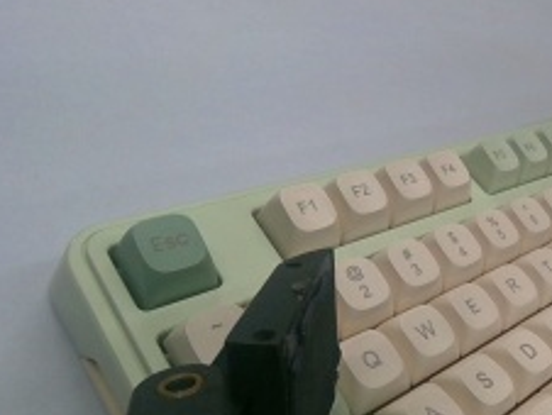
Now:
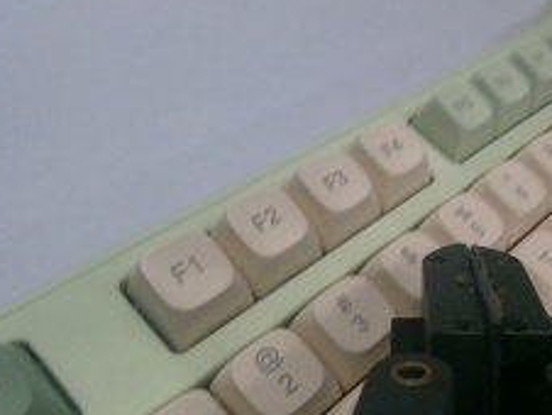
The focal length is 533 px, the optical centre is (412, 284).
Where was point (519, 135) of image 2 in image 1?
[535, 187]
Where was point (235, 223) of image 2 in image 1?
[341, 187]
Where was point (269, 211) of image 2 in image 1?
[363, 186]
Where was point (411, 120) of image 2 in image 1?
[462, 158]
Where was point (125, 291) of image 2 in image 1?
[256, 217]
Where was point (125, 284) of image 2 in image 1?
[256, 212]
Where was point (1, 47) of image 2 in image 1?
[153, 55]
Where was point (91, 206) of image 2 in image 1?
[207, 174]
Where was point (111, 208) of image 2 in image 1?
[221, 179]
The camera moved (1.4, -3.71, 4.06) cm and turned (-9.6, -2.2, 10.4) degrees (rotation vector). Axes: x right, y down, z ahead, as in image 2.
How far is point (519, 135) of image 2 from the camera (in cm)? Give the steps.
Same point in image 1: (535, 187)
Lens distortion: small
Corrected for the turn = (535, 187) rotated by (9.6, 2.2, -10.4) degrees = (534, 66)
Disparity in y = 66 - 135 = -69 px
Pixels from centre = 66 - 284 = -218 px
Depth = (focal length * move down - pixels from centre * move ahead) / disparity = (533 * (-3.71) - (-218) * 4.06) / (-69) = (-1977.43 - (-885.08)) / (-69) = -1092.35 / (-69) = 15.8 cm
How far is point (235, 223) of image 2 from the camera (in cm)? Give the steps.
Same point in image 1: (341, 187)
Lens distortion: small
Corrected for the turn = (341, 187) rotated by (9.6, 2.2, -10.4) degrees = (334, 106)
Disparity in y = 106 - 223 = -117 px
Pixels from centre = 106 - 284 = -178 px
Depth = (focal length * move down - pixels from centre * move ahead) / disparity = (533 * (-3.71) - (-178) * 4.06) / (-117) = (-1977.43 - (-722.68)) / (-117) = -1254.75 / (-117) = 10.7 cm
